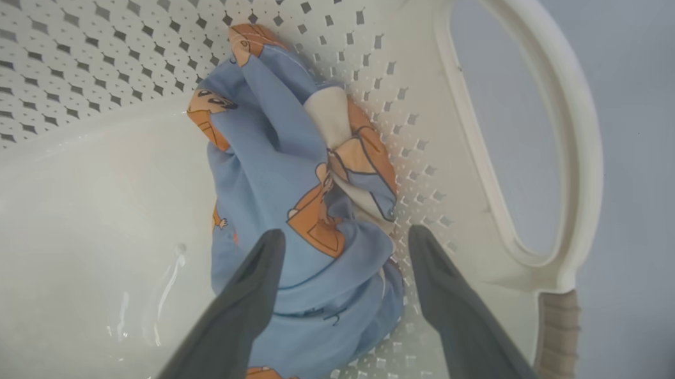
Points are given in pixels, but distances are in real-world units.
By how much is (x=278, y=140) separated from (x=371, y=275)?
75mm

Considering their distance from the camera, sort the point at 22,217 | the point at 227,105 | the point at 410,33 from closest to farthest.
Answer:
the point at 410,33 → the point at 227,105 → the point at 22,217

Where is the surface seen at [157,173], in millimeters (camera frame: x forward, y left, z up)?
(213, 119, 10)

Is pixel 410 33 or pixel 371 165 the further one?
pixel 371 165

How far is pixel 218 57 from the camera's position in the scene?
0.545ft

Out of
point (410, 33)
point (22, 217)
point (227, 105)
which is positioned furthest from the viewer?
point (22, 217)

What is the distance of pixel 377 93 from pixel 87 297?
227 mm

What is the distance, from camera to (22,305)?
203mm

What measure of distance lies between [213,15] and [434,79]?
0.104 meters

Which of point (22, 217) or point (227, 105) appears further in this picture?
point (22, 217)

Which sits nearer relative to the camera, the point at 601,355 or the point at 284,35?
the point at 284,35

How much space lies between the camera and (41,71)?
13.9cm

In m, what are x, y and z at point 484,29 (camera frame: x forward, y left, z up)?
(0.243, -0.120, 0.132)

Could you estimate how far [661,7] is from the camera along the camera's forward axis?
0.260m

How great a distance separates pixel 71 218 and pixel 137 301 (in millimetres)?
70

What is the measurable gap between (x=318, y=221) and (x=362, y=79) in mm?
64

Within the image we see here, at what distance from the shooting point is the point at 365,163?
142 mm

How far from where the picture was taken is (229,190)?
136 millimetres

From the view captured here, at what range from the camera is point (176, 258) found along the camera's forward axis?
0.217m

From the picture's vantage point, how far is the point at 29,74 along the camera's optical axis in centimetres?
13.7

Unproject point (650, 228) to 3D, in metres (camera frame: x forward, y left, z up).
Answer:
(0.238, -0.260, -0.033)

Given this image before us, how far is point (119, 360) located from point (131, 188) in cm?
11.3

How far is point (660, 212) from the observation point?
240 millimetres
